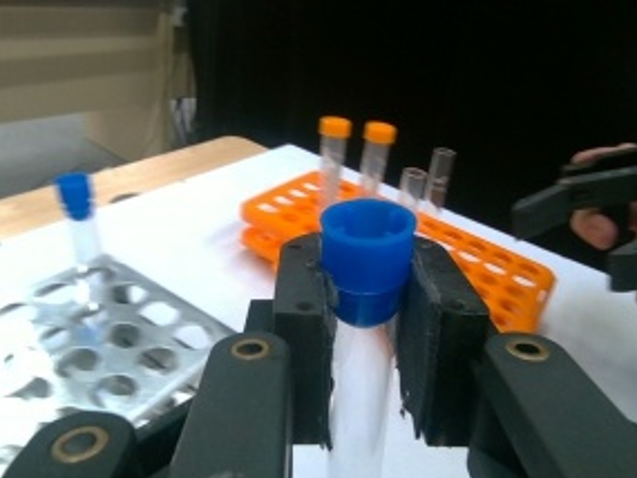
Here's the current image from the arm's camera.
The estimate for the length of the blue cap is 2.7 centimeters.
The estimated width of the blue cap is 1.7 centimeters.
